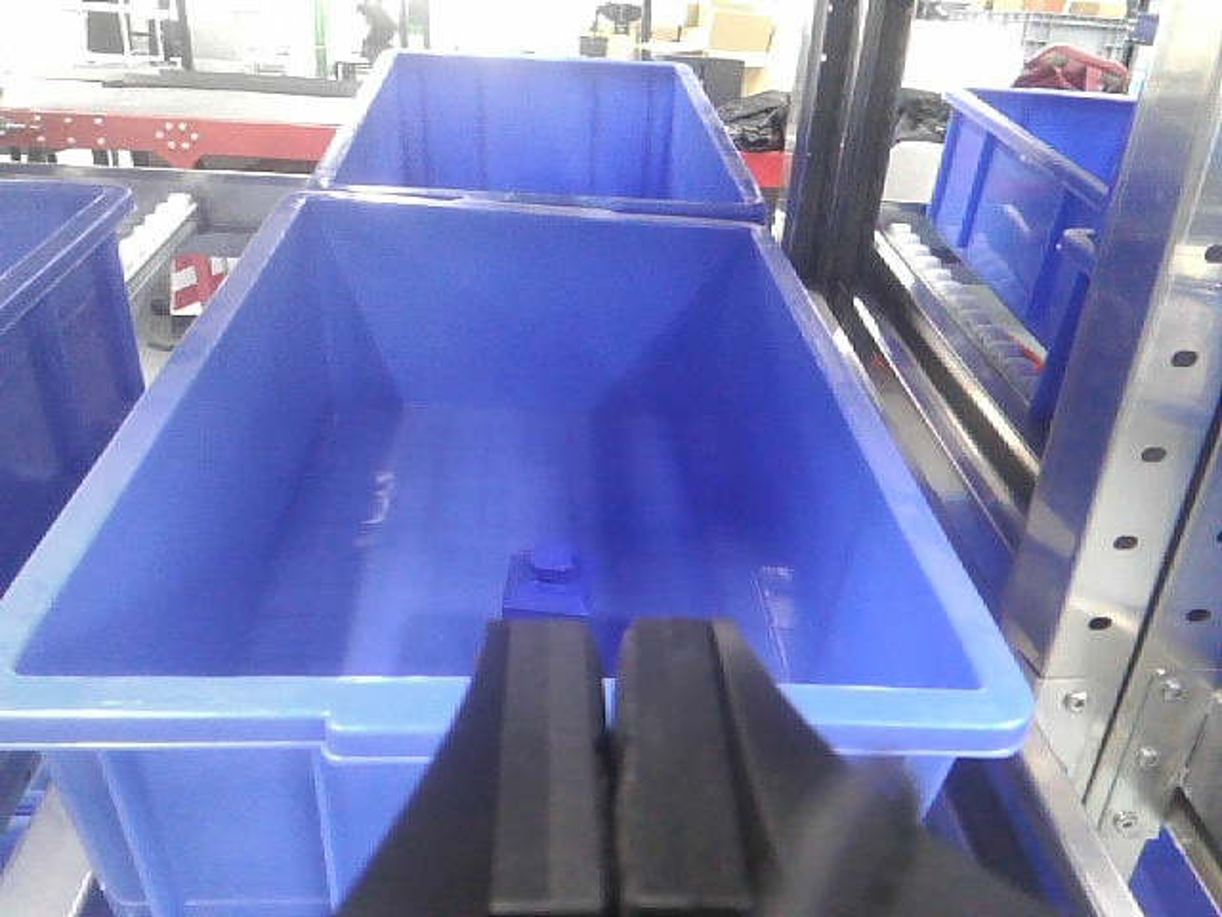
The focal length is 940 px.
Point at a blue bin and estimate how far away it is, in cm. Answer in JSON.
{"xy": [613, 134], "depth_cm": 111.3}
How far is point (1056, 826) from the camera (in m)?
0.47
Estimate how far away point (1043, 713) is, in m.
0.52
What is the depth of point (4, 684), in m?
0.29
